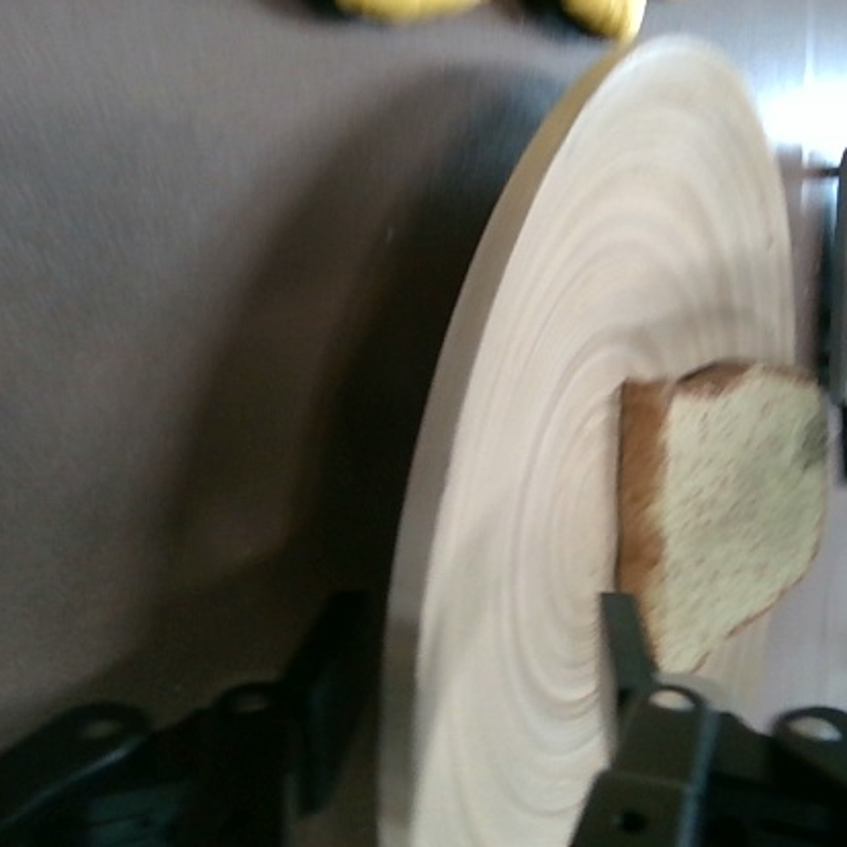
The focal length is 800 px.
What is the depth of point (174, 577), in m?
0.143
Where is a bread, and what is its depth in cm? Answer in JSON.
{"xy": [723, 442], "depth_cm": 29.9}
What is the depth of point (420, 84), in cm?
19.2
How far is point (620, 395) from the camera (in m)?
0.267
